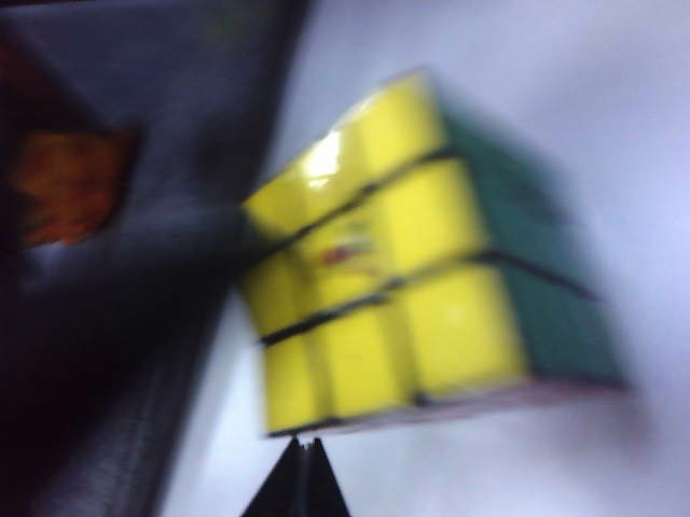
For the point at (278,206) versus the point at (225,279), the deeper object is the point at (278,206).
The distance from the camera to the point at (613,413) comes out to 10.9 cm.
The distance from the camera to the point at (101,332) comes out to 9.1 cm.
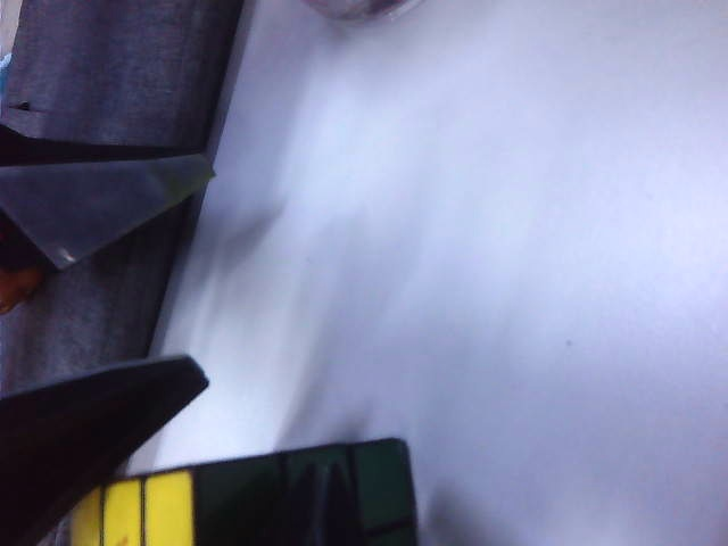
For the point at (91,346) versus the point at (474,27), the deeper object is the point at (91,346).
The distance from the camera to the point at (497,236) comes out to 12.7 cm.
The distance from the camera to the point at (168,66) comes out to 21.3 cm.
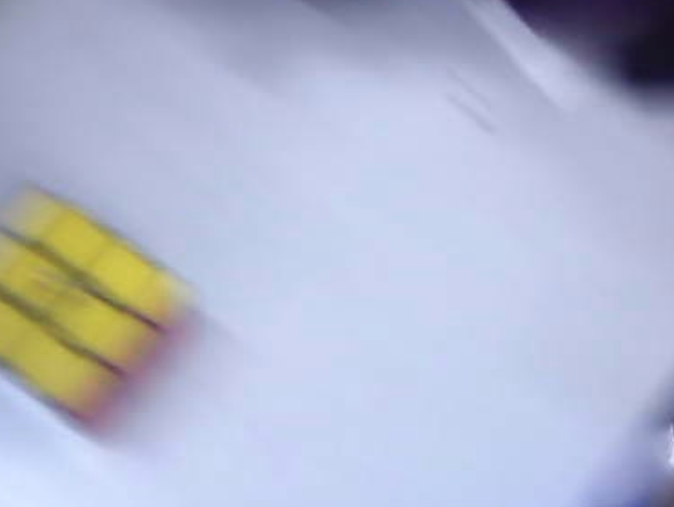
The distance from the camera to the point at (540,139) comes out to 37.4 cm.
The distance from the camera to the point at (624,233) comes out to 36.5 cm.
